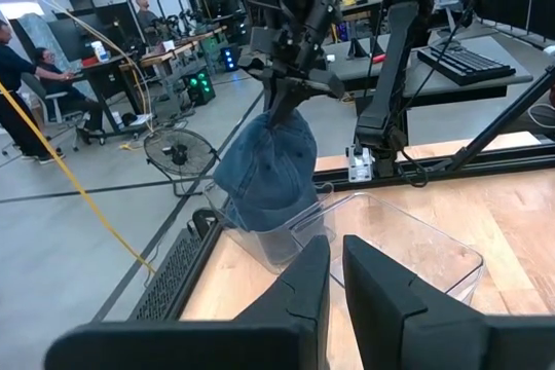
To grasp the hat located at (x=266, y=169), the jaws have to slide left.
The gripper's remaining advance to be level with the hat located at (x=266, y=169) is 0.404 m.
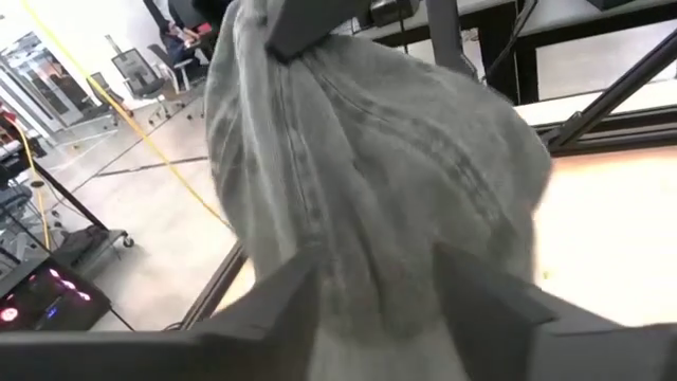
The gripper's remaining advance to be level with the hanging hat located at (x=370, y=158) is 0.014 m.
